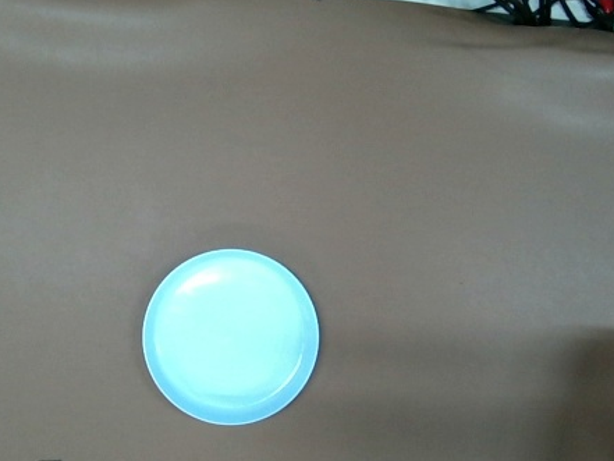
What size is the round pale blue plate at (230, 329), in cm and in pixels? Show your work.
Real size: about 18.5 cm
Edge pixels: (230, 249), (230, 424)
Size in the image = 424 - 249 = 175 px
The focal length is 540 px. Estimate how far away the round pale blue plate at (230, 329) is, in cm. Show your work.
Distance from the camera = focal length * real size / size in the image = 540 * 18.5 / 175 = 57.1 cm
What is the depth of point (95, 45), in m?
0.587
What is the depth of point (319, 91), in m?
0.589
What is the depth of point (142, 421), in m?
0.584
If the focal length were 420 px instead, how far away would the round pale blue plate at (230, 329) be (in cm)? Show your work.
Distance from the camera = focal length * real size / size in the image = 420 * 18.5 / 175 = 44.4 cm
